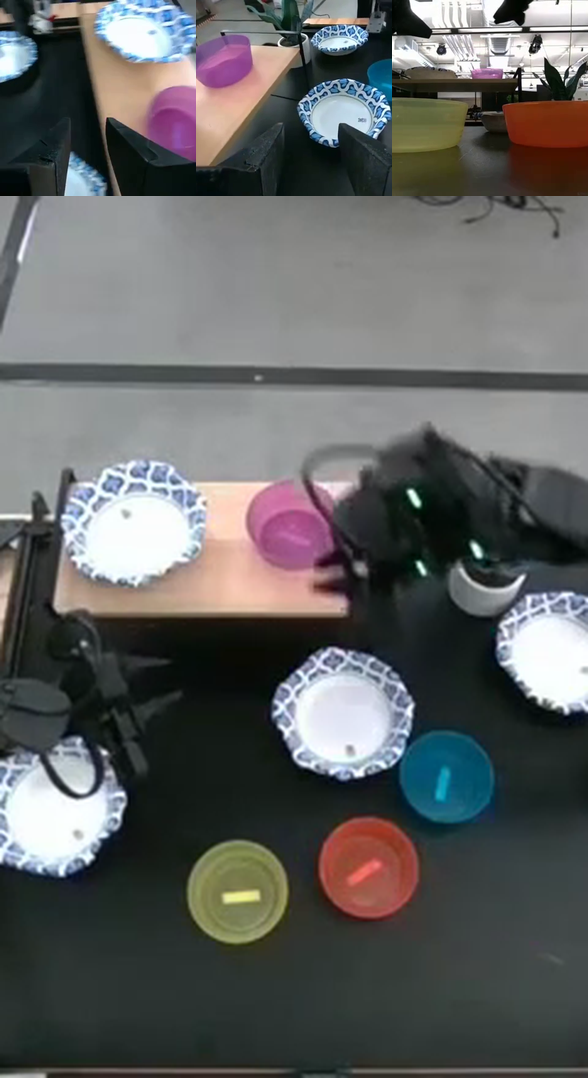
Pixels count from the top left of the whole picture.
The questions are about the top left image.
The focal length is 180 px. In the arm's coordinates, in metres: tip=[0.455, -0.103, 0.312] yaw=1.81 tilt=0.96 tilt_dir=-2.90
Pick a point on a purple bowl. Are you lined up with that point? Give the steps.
Purple bowl: pixel (190, 122)
Where the gripper would land if lowered straight down: (79, 191)
Error right in the image ≈ 0.153 m
Error up in the image ≈ 0.066 m
Image right, in the arm's axes = (cos(yaw), sin(yaw)) = (cos(1.81), sin(1.81)) = (-0.237, 0.972)
Image up, in the arm's axes = (-sin(yaw), cos(yaw)) = (-0.972, -0.237)
Move = error right × image right + error up × image up = 0.153 × (-0.237, 0.972) + 0.066 × (-0.972, -0.237) = (-0.100, 0.133) m
Goal = tip + move = (0.455, -0.103) + (-0.100, 0.133) = (0.355, 0.030) m
Length of the move = √((-0.100)² + 0.133²) = 0.166 m
Lined up (within 0.02 m)? 0.166 ≥ 0.02, so no
